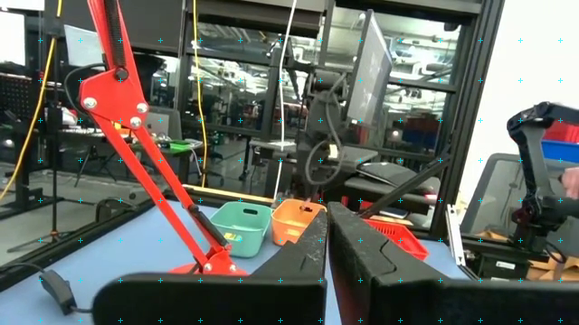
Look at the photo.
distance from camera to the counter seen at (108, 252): 48 cm
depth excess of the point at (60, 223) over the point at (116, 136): 199 cm
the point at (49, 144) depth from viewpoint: 230 cm
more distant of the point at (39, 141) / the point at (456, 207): The point at (39, 141)
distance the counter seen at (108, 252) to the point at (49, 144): 246 cm
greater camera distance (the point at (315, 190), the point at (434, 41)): The point at (434, 41)
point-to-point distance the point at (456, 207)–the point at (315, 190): 38 cm
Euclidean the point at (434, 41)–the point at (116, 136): 351 cm
